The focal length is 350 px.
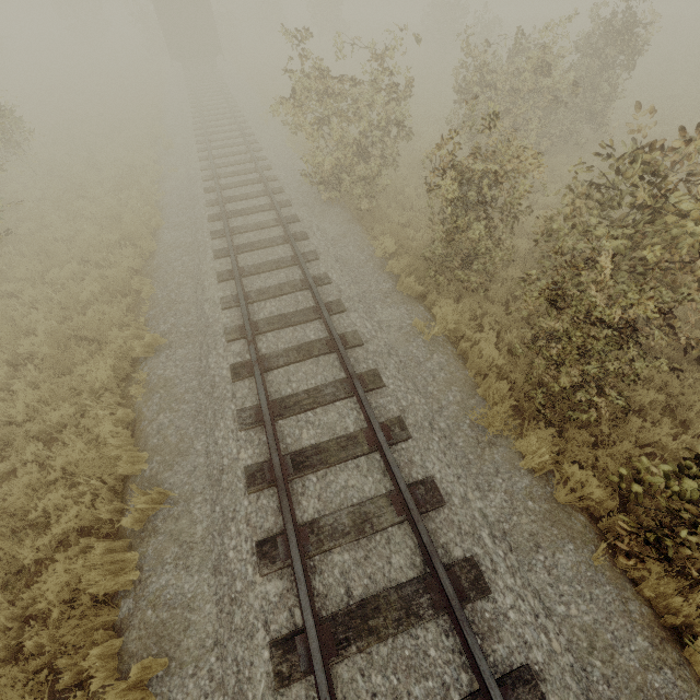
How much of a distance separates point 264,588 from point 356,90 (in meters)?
10.5

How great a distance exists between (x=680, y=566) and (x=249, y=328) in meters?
7.50

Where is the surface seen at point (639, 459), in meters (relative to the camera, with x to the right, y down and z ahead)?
(4.70, 1.79, 5.68)

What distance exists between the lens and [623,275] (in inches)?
217

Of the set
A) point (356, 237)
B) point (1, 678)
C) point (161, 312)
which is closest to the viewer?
point (1, 678)

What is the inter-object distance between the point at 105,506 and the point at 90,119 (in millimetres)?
23507

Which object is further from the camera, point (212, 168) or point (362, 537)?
point (212, 168)

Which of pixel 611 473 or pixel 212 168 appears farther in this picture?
pixel 212 168

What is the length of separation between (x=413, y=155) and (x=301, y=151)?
459 cm

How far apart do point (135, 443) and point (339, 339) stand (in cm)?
396

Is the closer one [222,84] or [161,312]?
[161,312]

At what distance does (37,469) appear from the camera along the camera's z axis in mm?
5535

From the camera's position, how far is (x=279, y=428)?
5570 millimetres

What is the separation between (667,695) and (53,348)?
35.3 ft

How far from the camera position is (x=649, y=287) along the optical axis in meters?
4.39

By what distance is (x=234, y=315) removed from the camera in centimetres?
744

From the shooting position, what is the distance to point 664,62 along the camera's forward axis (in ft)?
73.8

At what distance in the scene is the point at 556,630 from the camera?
3861 mm

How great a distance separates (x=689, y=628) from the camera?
163 inches

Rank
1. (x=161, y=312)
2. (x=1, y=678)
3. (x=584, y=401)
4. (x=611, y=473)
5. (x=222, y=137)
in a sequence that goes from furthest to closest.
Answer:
(x=222, y=137)
(x=161, y=312)
(x=584, y=401)
(x=611, y=473)
(x=1, y=678)

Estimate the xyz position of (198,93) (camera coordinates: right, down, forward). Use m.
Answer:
(-9.09, -15.39, 21.00)
